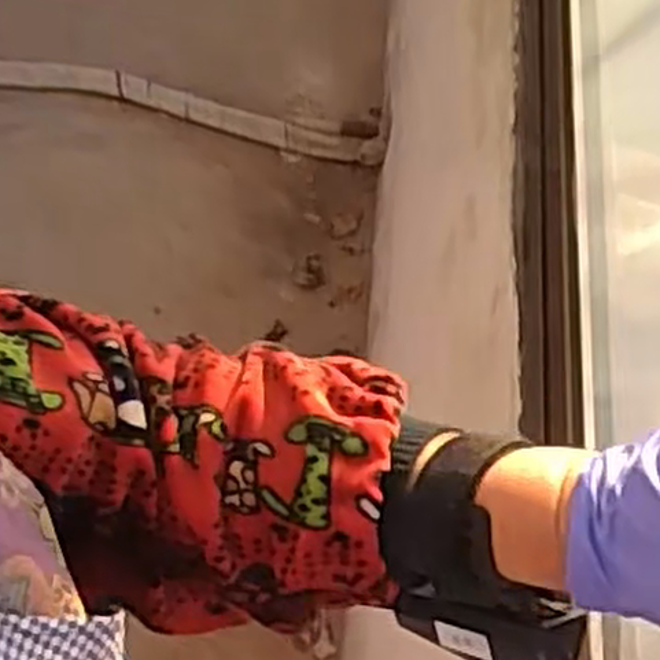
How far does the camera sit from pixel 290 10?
7.495 ft

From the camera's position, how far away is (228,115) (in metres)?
1.847

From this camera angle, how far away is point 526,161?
98.3 cm

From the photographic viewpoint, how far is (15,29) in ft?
7.175

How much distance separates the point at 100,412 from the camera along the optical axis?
15.98 inches

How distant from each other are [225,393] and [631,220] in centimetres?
105.4

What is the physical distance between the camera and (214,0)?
2.270 meters

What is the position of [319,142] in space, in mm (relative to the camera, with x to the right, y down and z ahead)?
(-21, -326, 1870)

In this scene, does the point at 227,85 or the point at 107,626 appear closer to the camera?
the point at 107,626

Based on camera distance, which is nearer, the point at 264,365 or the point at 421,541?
the point at 421,541

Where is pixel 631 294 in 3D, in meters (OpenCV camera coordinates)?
(0.363, -0.042, 1.333)

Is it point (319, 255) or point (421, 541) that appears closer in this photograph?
point (421, 541)

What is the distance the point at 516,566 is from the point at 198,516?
0.399 feet

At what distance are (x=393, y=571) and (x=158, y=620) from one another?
0.352 feet

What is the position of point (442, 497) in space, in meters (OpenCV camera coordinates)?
(0.040, 0.060, 0.381)

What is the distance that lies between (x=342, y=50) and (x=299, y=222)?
0.686 meters

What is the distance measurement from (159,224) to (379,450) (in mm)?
1518

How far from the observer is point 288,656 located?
146.8 cm

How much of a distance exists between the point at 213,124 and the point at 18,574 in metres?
1.586

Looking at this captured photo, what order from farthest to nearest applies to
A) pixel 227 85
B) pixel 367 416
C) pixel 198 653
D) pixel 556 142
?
pixel 227 85 → pixel 198 653 → pixel 556 142 → pixel 367 416

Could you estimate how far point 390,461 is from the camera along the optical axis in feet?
1.289

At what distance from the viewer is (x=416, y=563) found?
1.301ft

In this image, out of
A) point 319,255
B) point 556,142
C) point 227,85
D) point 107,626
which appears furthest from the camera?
point 227,85
